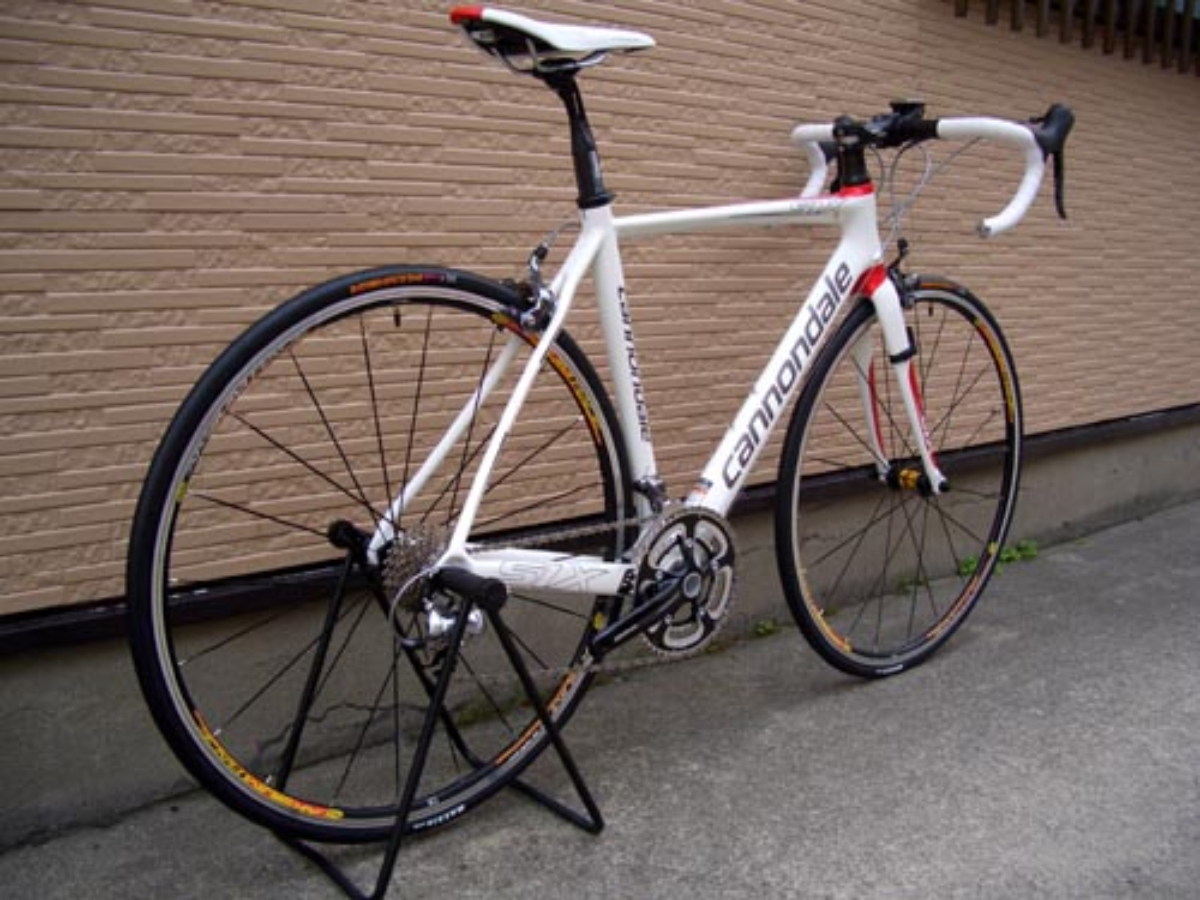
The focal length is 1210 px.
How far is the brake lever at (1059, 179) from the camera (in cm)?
182.6
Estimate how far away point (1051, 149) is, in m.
1.783
